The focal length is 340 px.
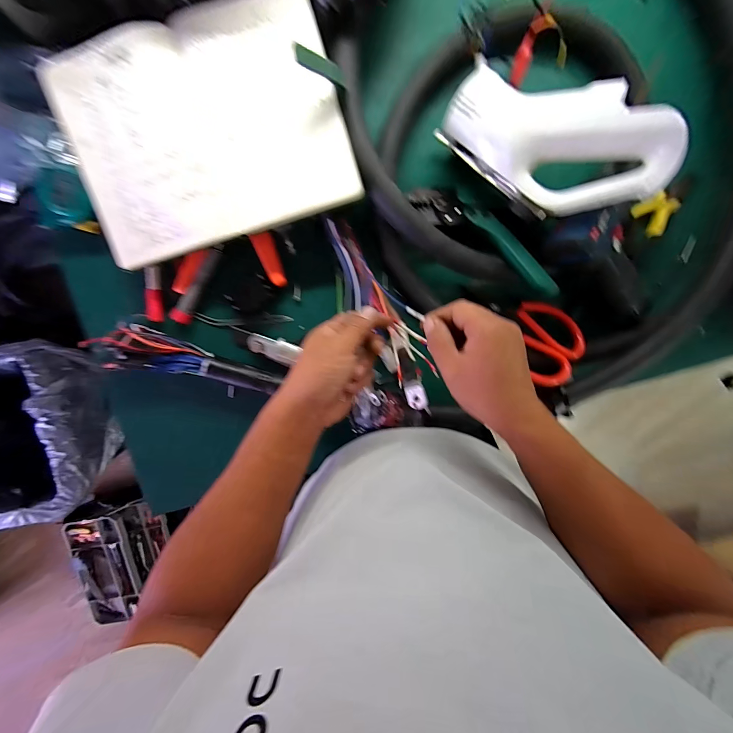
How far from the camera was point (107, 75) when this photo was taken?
0.340 m

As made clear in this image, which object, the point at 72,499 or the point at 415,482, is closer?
the point at 415,482

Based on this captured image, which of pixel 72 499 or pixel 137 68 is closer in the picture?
pixel 137 68

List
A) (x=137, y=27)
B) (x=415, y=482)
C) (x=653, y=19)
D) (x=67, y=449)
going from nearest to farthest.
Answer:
1. (x=415, y=482)
2. (x=137, y=27)
3. (x=653, y=19)
4. (x=67, y=449)

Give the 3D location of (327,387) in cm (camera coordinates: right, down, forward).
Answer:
(-3.6, 2.0, 31.1)

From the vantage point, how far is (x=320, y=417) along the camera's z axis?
316 mm

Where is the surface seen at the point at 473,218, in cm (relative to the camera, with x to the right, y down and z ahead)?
(13.4, -18.5, 41.9)

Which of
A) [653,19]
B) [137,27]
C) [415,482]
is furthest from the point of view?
[653,19]

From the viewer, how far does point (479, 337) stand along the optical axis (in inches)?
10.56

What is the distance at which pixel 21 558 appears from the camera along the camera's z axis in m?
1.292

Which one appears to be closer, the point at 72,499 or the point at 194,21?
the point at 194,21

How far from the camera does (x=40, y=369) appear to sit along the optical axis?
2.315 feet

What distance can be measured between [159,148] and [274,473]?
14.20 inches

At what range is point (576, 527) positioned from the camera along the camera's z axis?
28.0 centimetres

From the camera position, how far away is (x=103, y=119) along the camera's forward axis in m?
0.350

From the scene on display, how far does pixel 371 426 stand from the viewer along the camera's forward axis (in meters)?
0.432

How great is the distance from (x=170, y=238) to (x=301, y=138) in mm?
183

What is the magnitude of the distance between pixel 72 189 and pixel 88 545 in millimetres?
1244

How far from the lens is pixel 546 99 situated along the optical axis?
0.340 m

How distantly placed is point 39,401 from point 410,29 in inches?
36.96

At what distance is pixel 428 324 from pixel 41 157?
1.459 feet

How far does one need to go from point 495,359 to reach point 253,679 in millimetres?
250

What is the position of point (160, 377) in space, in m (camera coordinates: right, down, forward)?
(-0.290, 0.015, 0.471)
